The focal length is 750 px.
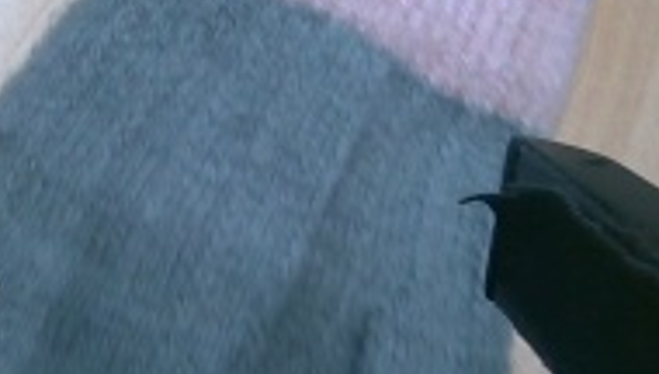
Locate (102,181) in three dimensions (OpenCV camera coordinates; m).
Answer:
(-0.043, -0.001, 0.138)

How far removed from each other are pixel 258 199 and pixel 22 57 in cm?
5.9

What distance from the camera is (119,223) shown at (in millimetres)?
136

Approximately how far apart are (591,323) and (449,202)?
64 mm

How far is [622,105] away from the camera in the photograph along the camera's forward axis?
0.193 meters

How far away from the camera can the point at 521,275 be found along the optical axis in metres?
0.105

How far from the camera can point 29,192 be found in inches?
5.21

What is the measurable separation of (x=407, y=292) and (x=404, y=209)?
16mm

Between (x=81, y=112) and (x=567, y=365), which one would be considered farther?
(x=81, y=112)

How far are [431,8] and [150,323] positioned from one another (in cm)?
7.6

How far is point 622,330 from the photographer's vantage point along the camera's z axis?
0.281 ft

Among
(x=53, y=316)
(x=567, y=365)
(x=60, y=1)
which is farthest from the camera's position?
(x=60, y=1)

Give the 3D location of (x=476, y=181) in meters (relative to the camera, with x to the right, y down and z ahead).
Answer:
(0.028, -0.001, 0.157)

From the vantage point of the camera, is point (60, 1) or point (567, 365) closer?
point (567, 365)

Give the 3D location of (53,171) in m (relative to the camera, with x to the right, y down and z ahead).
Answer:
(-0.052, -0.003, 0.135)

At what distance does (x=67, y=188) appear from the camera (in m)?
0.135

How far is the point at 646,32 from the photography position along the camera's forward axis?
20.5 cm

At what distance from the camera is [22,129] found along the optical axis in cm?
13.8

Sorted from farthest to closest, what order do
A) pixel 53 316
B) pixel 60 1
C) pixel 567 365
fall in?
pixel 60 1 → pixel 53 316 → pixel 567 365

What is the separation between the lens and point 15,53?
0.492 feet

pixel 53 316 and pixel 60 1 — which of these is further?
pixel 60 1

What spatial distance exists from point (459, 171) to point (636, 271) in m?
0.073

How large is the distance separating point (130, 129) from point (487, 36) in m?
0.069
